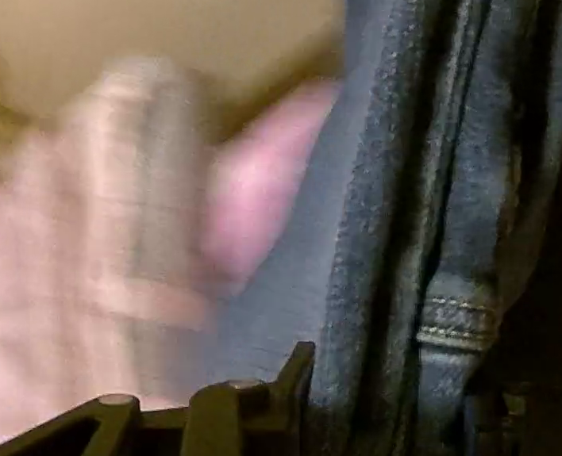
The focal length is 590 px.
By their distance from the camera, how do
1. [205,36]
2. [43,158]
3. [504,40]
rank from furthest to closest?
[205,36] > [43,158] > [504,40]

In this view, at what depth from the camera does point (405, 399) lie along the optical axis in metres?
0.110

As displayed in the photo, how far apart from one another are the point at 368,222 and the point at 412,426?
41mm

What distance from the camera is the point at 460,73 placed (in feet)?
0.350

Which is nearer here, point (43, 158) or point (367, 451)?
point (367, 451)

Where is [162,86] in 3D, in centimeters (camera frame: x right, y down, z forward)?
(-11.6, -13.3, 54.8)

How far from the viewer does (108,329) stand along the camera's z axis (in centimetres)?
41.3

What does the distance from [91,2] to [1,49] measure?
11.99 inches

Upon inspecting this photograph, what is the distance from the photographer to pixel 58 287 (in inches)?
17.38

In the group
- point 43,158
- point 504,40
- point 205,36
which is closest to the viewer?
point 504,40

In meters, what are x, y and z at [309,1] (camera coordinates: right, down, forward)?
(0.056, -0.546, 1.362)

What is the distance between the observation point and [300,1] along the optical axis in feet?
4.467

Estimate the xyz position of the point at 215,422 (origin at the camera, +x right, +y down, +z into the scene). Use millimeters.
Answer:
(-11, 31, 91)

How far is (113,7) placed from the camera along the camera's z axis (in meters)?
1.337

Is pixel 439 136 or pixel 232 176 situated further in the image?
pixel 232 176

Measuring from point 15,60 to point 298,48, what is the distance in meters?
0.768

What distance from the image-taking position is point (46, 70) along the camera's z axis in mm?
1487

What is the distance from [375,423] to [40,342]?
380 mm

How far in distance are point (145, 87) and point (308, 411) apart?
0.480m

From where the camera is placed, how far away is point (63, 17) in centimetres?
134.8

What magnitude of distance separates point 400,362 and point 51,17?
1.476 metres

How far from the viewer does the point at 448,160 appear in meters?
0.108
